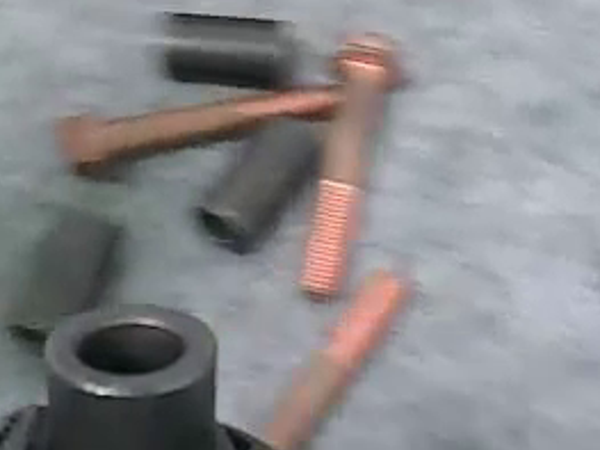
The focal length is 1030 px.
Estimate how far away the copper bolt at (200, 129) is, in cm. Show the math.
Physical size: about 7.3 cm
Opposite edges: (59, 147), (329, 114)
Size in pixels = sqrt((329 - 59)^2 + (147 - 114)^2) = 272 px
Distance = focal length * physical size / size in pixels = 1030 * 7.3 / 272 = 27.6 cm
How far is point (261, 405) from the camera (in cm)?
24.6
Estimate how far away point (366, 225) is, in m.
0.267
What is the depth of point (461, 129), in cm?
27.9
